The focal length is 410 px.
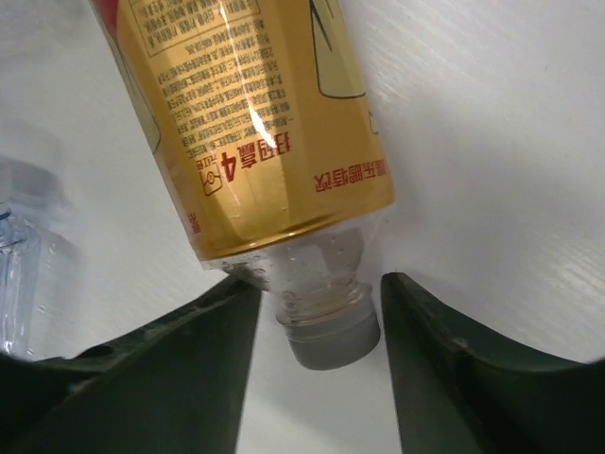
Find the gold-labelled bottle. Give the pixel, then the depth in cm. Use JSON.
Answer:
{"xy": [260, 124], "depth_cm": 9.3}

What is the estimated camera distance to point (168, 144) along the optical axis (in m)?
0.10

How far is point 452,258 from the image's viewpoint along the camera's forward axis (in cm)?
15.4

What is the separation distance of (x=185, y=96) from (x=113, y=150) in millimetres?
93

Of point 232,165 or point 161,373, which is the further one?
point 232,165

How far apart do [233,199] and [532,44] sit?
11.7 cm

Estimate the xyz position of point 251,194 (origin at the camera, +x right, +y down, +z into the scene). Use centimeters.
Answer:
(-1.2, -0.8, 9.6)

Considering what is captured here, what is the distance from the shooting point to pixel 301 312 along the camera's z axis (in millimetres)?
115

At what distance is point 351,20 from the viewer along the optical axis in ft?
0.47

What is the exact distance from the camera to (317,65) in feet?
0.32

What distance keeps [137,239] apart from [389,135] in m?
0.11

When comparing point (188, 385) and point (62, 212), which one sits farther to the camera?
point (62, 212)

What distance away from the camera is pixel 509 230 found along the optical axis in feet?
0.48

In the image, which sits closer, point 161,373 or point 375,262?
point 161,373

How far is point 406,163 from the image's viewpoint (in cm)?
15.1

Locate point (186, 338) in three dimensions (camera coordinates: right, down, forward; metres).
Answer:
(-0.023, 0.022, 0.083)

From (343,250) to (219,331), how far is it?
0.04 metres

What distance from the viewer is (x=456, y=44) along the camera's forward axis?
14.0cm
